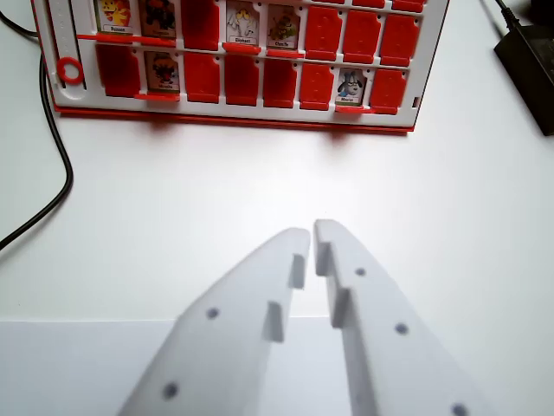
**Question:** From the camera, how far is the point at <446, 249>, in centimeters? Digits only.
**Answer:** 24.6

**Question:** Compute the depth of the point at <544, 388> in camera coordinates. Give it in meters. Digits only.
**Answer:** 0.214

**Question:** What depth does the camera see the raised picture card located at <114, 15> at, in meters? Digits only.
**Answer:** 0.218

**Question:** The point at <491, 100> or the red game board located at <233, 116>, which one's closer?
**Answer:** red game board located at <233, 116>

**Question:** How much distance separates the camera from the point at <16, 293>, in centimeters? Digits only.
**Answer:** 19.9

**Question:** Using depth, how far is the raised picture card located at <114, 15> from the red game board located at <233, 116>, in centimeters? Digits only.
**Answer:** 10.9

